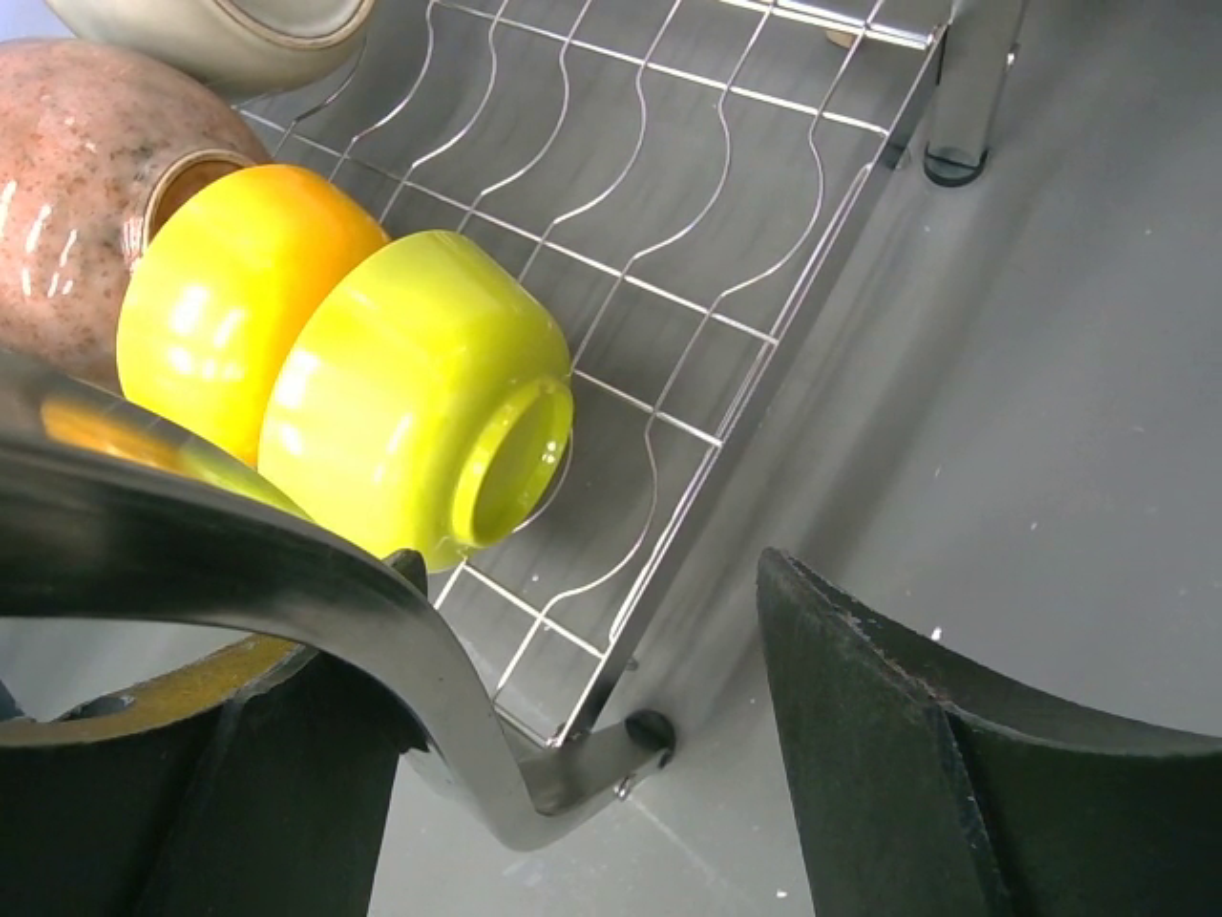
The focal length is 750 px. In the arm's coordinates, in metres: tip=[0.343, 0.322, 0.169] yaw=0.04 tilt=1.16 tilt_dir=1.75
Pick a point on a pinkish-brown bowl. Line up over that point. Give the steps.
Pinkish-brown bowl: pixel (111, 134)
Going straight down, the gripper lands at: (709, 617)
Error right in the picture ~ -0.165 m
Error up in the picture ~ 0.143 m
Picture right, in the arm's axes = (cos(yaw), sin(yaw)) = (cos(0.04), sin(0.04)) = (0.999, 0.040)
Picture up, in the arm's axes = (-sin(yaw), cos(yaw)) = (-0.040, 0.999)
Move = error right * picture right + error up * picture up = -0.165 * (0.999, 0.040) + 0.143 * (-0.040, 0.999) = (-0.171, 0.136) m
Target = tip + move = (0.343, 0.322) + (-0.171, 0.136) = (0.172, 0.458) m
Distance to move = sqrt((-0.171)**2 + 0.136**2) = 0.218 m
Lined up before moving (within 0.02 m)? 0.218 >= 0.02, so no
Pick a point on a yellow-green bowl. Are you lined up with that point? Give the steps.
Yellow-green bowl: pixel (417, 425)
Going straight down, the gripper lands at: (709, 617)
Error right in the picture ~ -0.053 m
Error up in the picture ~ 0.040 m
Picture right, in the arm's axes = (cos(yaw), sin(yaw)) = (cos(0.04), sin(0.04)) = (0.999, 0.040)
Picture up, in the arm's axes = (-sin(yaw), cos(yaw)) = (-0.040, 0.999)
Move = error right * picture right + error up * picture up = -0.053 * (0.999, 0.040) + 0.040 * (-0.040, 0.999) = (-0.055, 0.038) m
Target = tip + move = (0.343, 0.322) + (-0.055, 0.038) = (0.288, 0.360) m
Distance to move = sqrt((-0.055)**2 + 0.038**2) = 0.067 m
Lined up (within 0.02 m)? 0.067 >= 0.02, so no
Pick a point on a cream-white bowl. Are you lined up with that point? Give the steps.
Cream-white bowl: pixel (249, 48)
Going straight down, the gripper lands at: (709, 617)
Error right in the picture ~ -0.149 m
Error up in the picture ~ 0.202 m
Picture right, in the arm's axes = (cos(yaw), sin(yaw)) = (cos(0.04), sin(0.04)) = (0.999, 0.040)
Picture up, in the arm's axes = (-sin(yaw), cos(yaw)) = (-0.040, 0.999)
Move = error right * picture right + error up * picture up = -0.149 * (0.999, 0.040) + 0.202 * (-0.040, 0.999) = (-0.157, 0.196) m
Target = tip + move = (0.343, 0.322) + (-0.157, 0.196) = (0.186, 0.518) m
Distance to move = sqrt((-0.157)**2 + 0.196**2) = 0.251 m
Lined up (within 0.02 m)? 0.251 >= 0.02, so no
